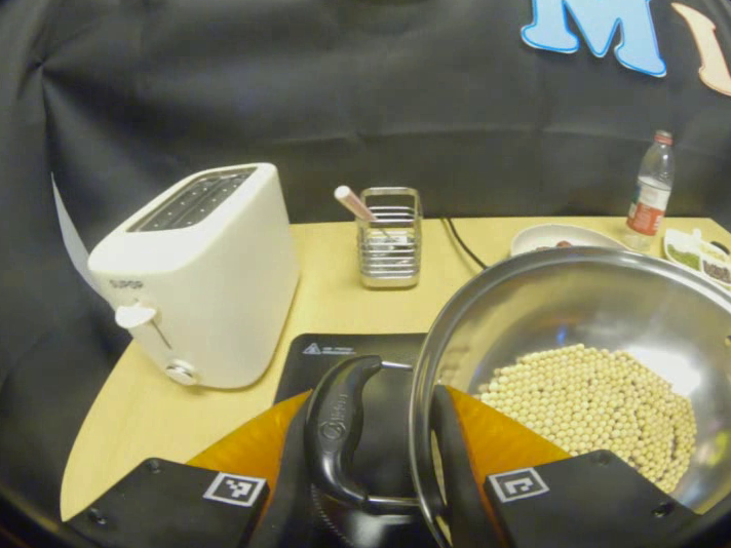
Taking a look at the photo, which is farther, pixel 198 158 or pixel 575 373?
pixel 198 158

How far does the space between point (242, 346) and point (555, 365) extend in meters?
0.253

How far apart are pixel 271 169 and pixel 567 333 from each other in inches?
13.53

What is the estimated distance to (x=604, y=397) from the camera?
17.3 cm

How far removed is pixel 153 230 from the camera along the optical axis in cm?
21.9

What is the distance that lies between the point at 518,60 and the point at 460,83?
0.114 m

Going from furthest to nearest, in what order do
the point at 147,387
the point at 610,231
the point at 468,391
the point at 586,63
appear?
the point at 610,231
the point at 586,63
the point at 147,387
the point at 468,391

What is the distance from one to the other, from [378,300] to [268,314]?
135mm

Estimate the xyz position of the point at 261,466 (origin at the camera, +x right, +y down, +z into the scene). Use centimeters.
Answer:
(-3.2, 6.8, 8.1)

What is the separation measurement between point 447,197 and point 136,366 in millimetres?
539

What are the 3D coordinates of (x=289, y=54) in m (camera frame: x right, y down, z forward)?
(-0.113, -0.354, 0.363)

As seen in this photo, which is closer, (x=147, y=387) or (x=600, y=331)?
(x=600, y=331)

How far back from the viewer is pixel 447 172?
0.495 meters

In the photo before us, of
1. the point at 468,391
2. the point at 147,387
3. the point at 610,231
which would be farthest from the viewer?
the point at 610,231

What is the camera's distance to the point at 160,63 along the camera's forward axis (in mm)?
343

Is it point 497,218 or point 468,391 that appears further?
point 497,218

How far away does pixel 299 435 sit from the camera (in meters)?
0.105

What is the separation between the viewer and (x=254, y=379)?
0.939 feet

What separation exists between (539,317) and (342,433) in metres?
0.178

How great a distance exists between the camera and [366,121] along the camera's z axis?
17.22 inches

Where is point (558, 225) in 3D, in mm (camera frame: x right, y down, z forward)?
(298, -81, 441)

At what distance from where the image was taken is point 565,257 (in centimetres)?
20.1

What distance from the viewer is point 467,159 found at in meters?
0.478
